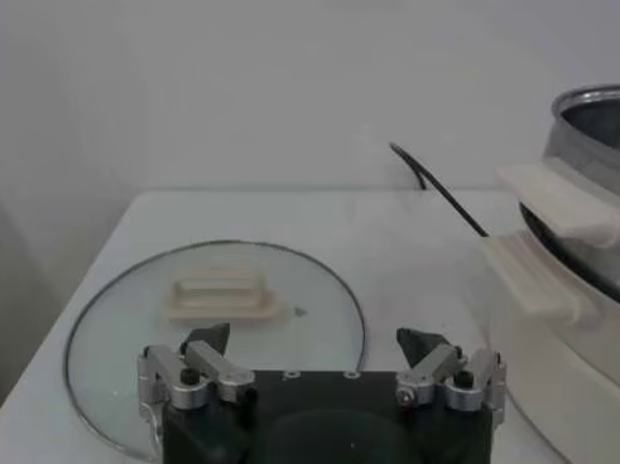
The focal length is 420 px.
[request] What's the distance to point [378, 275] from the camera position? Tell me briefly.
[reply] 48.2 centimetres.
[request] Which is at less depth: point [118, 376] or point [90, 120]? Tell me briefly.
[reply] Should be point [118, 376].
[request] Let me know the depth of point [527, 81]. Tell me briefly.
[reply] Its depth is about 59.0 centimetres.
